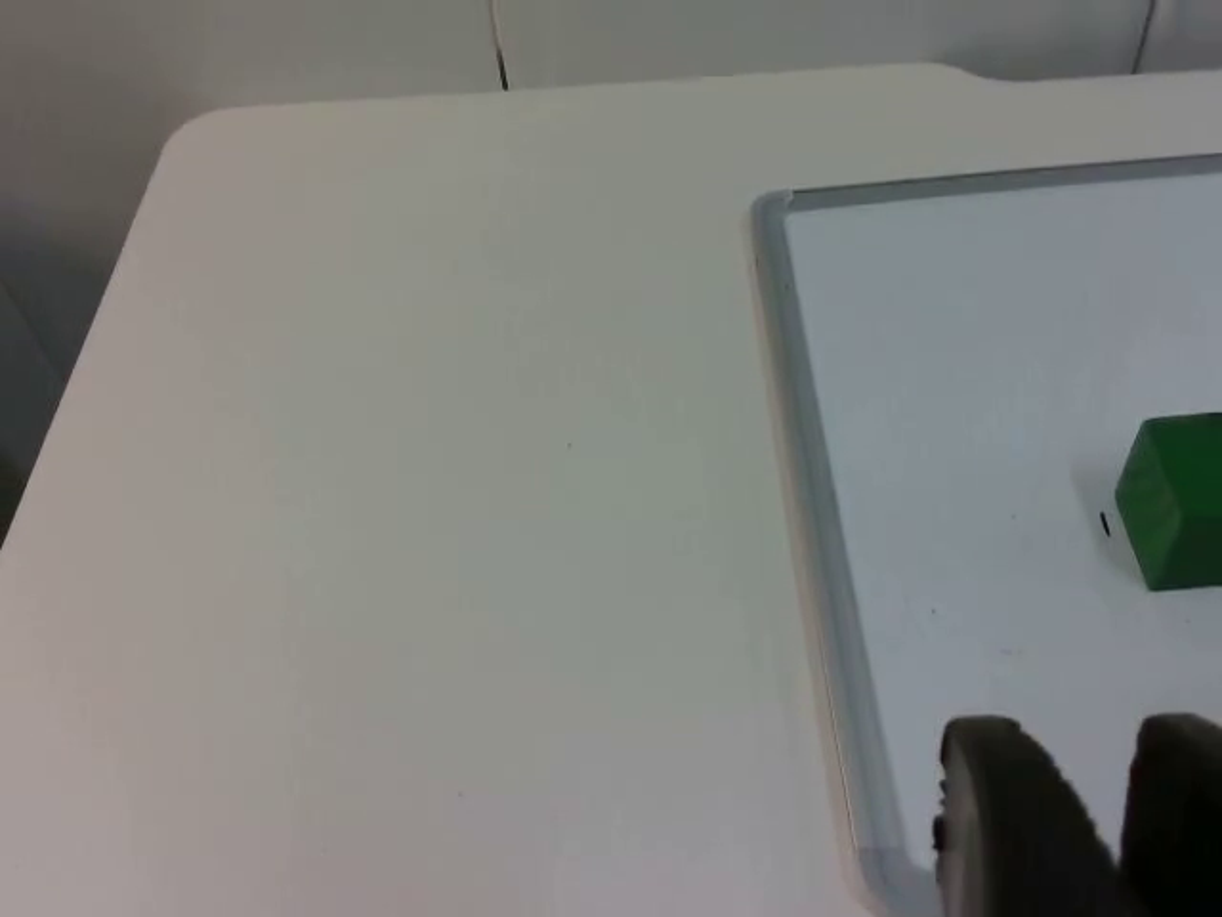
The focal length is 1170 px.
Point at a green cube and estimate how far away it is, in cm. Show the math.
Location: (1169, 491)
Endpoints: (1168, 417), (1168, 589)
Span in pixels = 589 - 417 = 172 px
Physical span: about 6.6 cm
Distance from the camera = focal length * physical span / span in pixels = 1170 * 6.6 / 172 = 44.9 cm
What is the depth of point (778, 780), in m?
0.426
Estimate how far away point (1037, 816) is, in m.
0.095
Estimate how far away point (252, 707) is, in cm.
45.9
